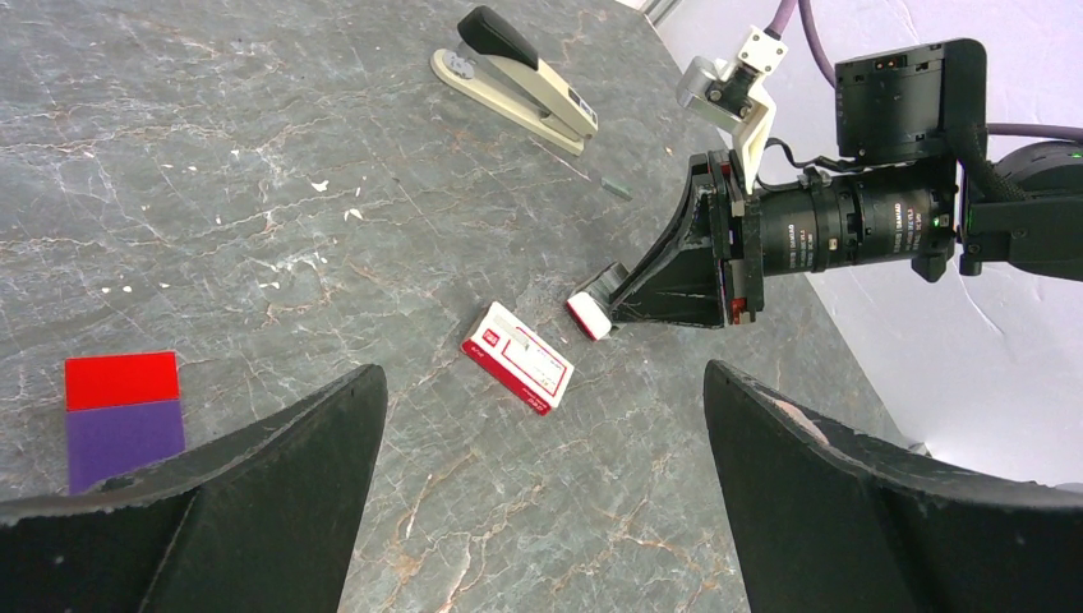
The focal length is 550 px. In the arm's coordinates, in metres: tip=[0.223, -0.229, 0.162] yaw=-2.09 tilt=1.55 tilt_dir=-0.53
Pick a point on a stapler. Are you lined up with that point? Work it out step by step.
Stapler: at (494, 58)
Going straight down, the gripper lands at: (350, 519)
Gap right in the picture ≈ 0.020 m
Gap up in the picture ≈ 0.343 m
Picture right, in the arm's axes = (cos(yaw), sin(yaw)) = (cos(-2.09), sin(-2.09)) = (-0.496, -0.868)
Picture up, in the arm's axes = (-sin(yaw), cos(yaw)) = (0.868, -0.496)
Move = gap right * picture right + gap up * picture up = 0.020 * (-0.496, -0.868) + 0.343 * (0.868, -0.496) = (0.288, -0.187) m
New position = tip + move = (0.223, -0.229) + (0.288, -0.187) = (0.511, -0.416) m
Length of the move = sqrt(0.288^2 + (-0.187)^2) = 0.343 m
Lined up (within 0.02 m)? 0.343 >= 0.02, so no
